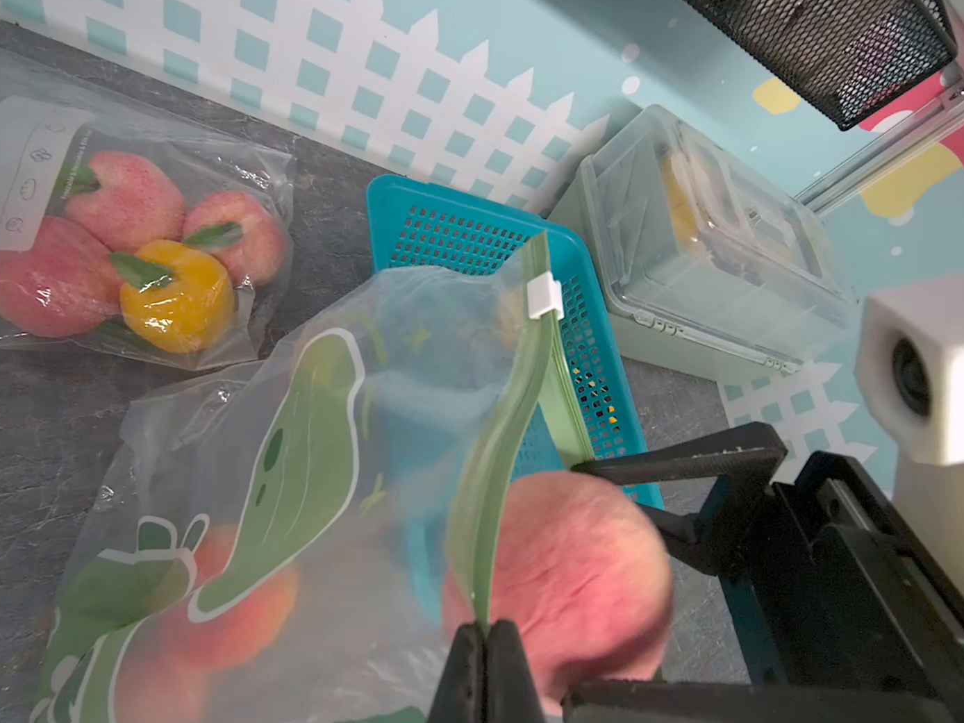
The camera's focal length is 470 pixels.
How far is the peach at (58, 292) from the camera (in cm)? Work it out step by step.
True size ≈ 6.9 cm
Endpoints: (31, 248), (83, 332)
Size in the image = √((83 - 31)² + (332 - 248)²) = 99 px
Depth = focal length · true size / size in the image = 470 · 6.9 / 99 = 32.8 cm
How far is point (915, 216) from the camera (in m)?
0.65
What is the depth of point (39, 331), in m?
0.33
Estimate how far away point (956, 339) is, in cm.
9.8
